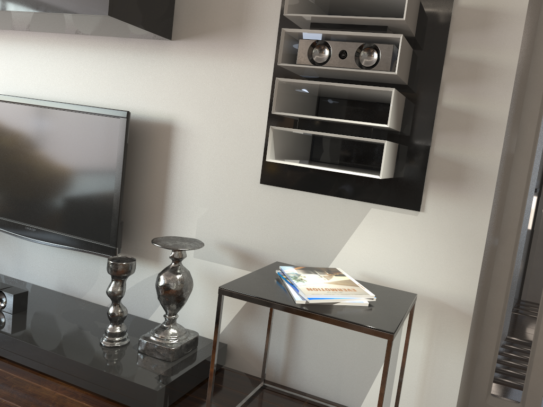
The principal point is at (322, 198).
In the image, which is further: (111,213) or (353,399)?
(111,213)

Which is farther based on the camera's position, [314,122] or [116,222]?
[116,222]

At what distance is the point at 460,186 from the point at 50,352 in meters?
1.75

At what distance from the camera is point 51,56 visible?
2.41 meters

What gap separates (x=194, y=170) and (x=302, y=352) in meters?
0.95

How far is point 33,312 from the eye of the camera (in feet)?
7.25

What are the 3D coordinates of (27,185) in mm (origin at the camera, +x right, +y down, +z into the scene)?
(-1480, -69, 2341)

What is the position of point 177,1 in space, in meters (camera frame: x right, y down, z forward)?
(-0.66, -0.90, 2.13)

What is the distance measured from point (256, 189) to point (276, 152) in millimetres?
284

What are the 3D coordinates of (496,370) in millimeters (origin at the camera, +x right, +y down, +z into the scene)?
(761, 752, 2046)

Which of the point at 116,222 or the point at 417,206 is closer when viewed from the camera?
the point at 417,206

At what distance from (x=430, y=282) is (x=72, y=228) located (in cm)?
169

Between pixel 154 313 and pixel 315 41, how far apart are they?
151 cm

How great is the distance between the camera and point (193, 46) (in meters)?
2.12

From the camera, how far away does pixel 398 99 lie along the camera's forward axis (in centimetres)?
168

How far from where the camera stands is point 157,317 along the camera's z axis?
7.50 ft

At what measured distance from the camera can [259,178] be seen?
6.72 ft

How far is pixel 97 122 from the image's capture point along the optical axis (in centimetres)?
216

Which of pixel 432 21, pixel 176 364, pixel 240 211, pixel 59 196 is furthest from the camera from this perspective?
pixel 59 196

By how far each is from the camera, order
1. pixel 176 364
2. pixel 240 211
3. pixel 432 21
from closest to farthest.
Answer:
pixel 432 21 → pixel 176 364 → pixel 240 211

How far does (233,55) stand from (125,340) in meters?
1.33

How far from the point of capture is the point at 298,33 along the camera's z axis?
1.73 m

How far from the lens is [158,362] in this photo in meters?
1.90
